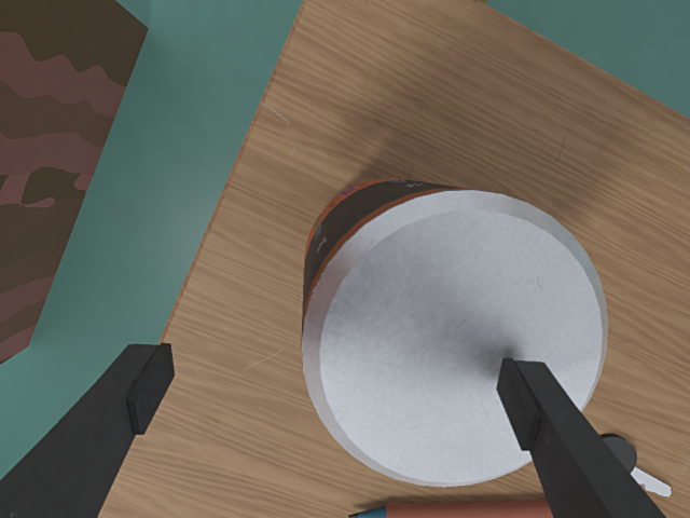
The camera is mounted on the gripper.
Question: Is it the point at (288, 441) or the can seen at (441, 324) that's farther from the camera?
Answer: the point at (288, 441)

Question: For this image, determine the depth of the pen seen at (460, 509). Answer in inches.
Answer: 9.3 inches

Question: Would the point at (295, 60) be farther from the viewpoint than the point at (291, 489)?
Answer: no

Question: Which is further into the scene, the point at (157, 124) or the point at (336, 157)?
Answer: the point at (157, 124)

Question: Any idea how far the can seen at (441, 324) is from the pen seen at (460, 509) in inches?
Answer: 6.8 inches

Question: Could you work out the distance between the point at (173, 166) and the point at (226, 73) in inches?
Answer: 8.2 inches

